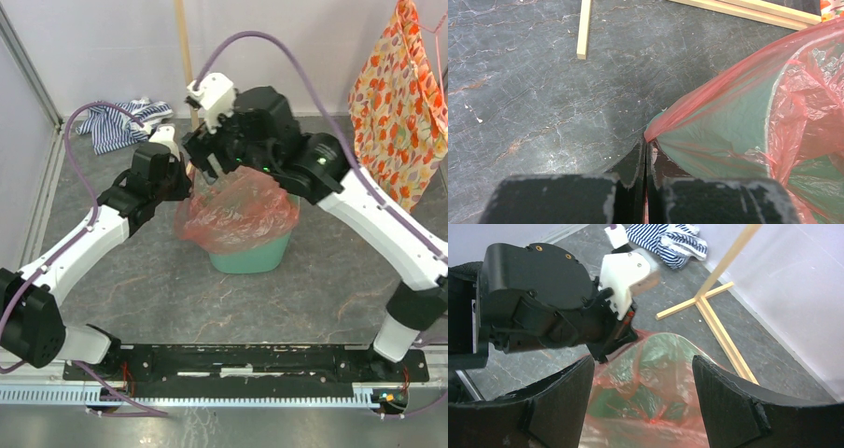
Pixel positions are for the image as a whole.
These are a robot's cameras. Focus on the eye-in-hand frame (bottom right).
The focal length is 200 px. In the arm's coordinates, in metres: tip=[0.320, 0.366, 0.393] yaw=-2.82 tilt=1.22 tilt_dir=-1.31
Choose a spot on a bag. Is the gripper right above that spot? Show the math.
Bag: at (653, 382)
Going straight down, the gripper lands at: (629, 380)
Gap right in the picture ≈ 0.037 m
Gap up in the picture ≈ 0.000 m
Picture right, in the arm's axes = (cos(yaw), sin(yaw)) = (cos(-2.82), sin(-2.82)) = (-0.949, -0.316)
Picture up, in the arm's axes = (-sin(yaw), cos(yaw)) = (0.316, -0.949)
Move = gap right × picture right + gap up × picture up = 0.037 × (-0.949, -0.316) + 0.000 × (0.316, -0.949) = (-0.035, -0.012) m
Target = tip + move = (0.320, 0.366) + (-0.035, -0.012) = (0.285, 0.354) m
Distance to move = √((-0.035)² + (-0.012)²) = 0.037 m
Lined up (within 0.02 m)? 0.037 ≥ 0.02, so no
